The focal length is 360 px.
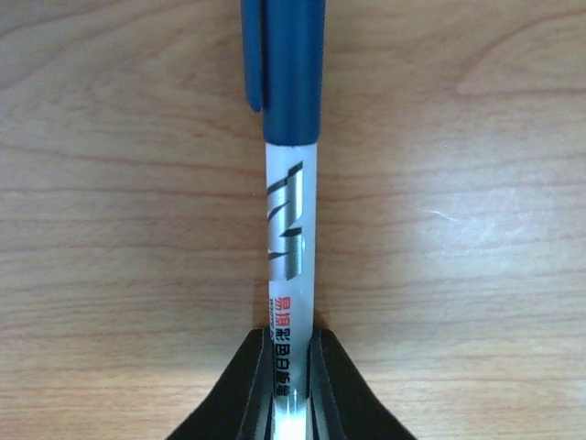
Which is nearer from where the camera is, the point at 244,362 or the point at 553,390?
the point at 244,362

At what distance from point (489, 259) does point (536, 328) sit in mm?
25

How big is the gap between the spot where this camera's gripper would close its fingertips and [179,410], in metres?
0.042

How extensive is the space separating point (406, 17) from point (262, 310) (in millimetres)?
71

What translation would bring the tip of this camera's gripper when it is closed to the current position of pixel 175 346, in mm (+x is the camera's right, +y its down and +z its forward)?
(-32, 0, 2)

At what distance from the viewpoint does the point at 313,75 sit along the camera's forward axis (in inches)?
2.50

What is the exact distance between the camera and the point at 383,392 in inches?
3.99

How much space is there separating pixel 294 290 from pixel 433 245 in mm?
34

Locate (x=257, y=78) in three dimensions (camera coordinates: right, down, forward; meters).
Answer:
(-0.006, -0.026, 0.066)

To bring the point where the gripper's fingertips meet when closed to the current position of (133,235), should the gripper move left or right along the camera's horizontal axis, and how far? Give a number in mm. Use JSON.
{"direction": "left", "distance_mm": 38}

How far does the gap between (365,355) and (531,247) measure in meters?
0.048

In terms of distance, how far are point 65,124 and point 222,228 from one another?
0.040m

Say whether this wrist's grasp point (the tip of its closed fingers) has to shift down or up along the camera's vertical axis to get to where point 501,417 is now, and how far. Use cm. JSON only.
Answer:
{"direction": "down", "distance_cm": 2.3}

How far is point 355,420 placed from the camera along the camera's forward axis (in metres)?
0.054

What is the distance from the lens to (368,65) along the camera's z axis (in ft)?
0.223

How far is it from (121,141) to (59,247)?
3.3cm

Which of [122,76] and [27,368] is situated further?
[27,368]

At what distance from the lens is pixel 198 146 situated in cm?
7.6

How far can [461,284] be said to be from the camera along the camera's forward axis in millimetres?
86

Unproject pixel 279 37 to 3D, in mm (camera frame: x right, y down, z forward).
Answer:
(-2, -31, 60)

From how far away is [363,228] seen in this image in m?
0.081

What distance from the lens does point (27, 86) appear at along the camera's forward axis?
0.072 m

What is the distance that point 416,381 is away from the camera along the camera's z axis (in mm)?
99

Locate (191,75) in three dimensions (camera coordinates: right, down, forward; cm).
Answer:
(-1.9, -2.9, 7.0)

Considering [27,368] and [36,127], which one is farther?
[27,368]
